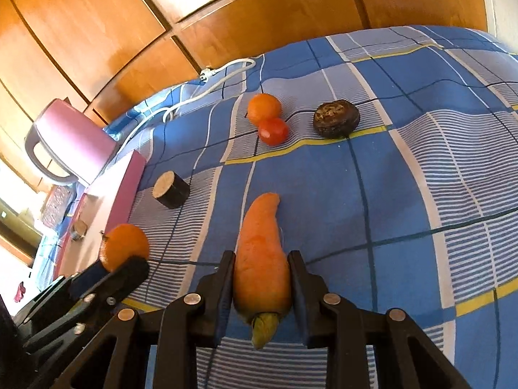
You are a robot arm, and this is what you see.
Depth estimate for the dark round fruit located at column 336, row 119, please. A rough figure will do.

Looks like 17 centimeters.

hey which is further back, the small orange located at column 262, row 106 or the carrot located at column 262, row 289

the small orange

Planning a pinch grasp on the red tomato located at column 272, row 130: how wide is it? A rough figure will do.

3 centimeters or so.

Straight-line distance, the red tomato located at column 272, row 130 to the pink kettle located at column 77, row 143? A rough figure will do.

Best guess: 47 centimeters.

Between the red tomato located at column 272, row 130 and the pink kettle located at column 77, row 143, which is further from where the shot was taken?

Probably the pink kettle.

